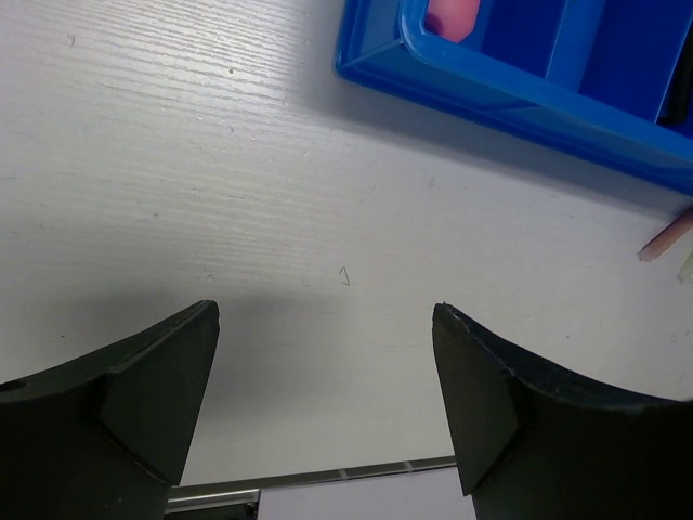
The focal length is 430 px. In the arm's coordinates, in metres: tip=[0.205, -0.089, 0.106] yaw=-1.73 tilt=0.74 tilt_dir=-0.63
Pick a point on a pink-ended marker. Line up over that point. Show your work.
Pink-ended marker: at (450, 18)
Going straight down, the gripper lands at: (262, 255)
Gap right in the image ≈ 0.081 m
Gap up in the image ≈ 0.116 m
Image right, in the arm's axes = (cos(yaw), sin(yaw)) = (cos(-1.73), sin(-1.73)) = (-0.159, -0.987)
Image up, in the arm's axes = (-sin(yaw), cos(yaw)) = (0.987, -0.159)
Move = gap right × image right + gap up × image up = 0.081 × (-0.159, -0.987) + 0.116 × (0.987, -0.159) = (0.102, -0.098) m
New position = tip + move = (0.205, -0.089) + (0.102, -0.098) = (0.307, -0.187) m
Distance to move = √(0.102² + (-0.098)²) = 0.141 m
Lined up before moving (within 0.02 m)? 0.141 ≥ 0.02, so no
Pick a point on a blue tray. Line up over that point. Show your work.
Blue tray: at (564, 75)
Going straight down, the gripper lands at: (262, 255)
Gap right in the image ≈ 0.199 m
Gap up in the image ≈ 0.107 m
Image right, in the arm's axes = (cos(yaw), sin(yaw)) = (cos(-1.73), sin(-1.73)) = (-0.159, -0.987)
Image up, in the arm's axes = (-sin(yaw), cos(yaw)) = (0.987, -0.159)
Move = gap right × image right + gap up × image up = 0.199 × (-0.159, -0.987) + 0.107 × (0.987, -0.159) = (0.074, -0.213) m
New position = tip + move = (0.205, -0.089) + (0.074, -0.213) = (0.279, -0.302) m
Distance to move = √(0.074² + (-0.213)²) = 0.225 m
Lined up before moving (within 0.02 m)? 0.225 ≥ 0.02, so no
